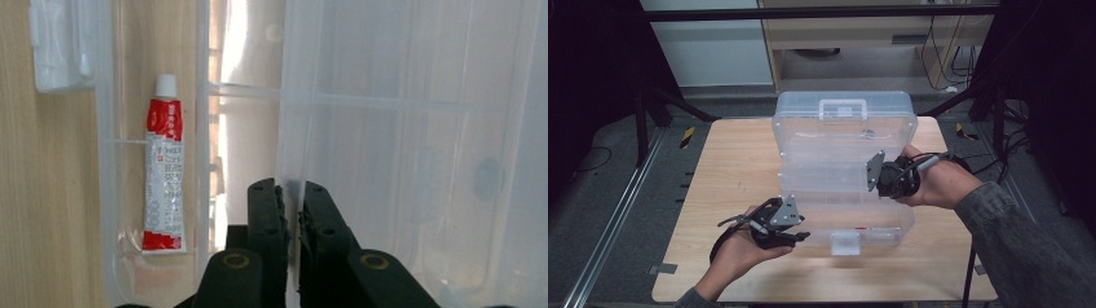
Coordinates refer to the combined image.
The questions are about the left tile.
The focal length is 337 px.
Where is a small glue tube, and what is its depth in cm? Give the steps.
Position in the image: (164, 174)
Opposite edges: (163, 75), (163, 249)
Apparent size = 249 - 75 = 174 px
Real size: about 11.8 cm
Distance = focal length * real size / apparent size = 337 * 11.8 / 174 = 22.9 cm
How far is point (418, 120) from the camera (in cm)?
26.9
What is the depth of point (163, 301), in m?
0.248
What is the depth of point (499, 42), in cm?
27.1
